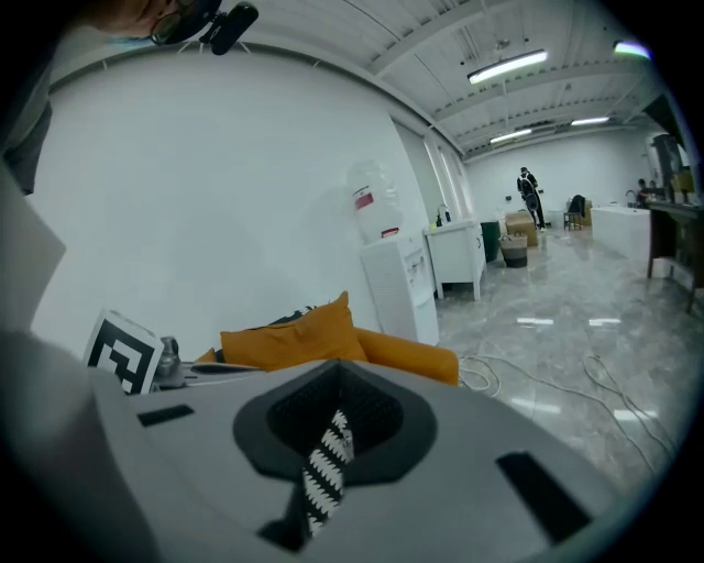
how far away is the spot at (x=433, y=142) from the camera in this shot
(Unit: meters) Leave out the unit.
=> 2.398
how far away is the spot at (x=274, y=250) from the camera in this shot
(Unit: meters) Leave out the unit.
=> 0.744
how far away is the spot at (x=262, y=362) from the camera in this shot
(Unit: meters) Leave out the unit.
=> 0.488
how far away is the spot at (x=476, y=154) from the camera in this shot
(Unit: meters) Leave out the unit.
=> 3.128
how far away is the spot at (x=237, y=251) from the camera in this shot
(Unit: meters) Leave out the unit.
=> 0.644
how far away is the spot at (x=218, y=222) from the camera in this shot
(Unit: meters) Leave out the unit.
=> 0.593
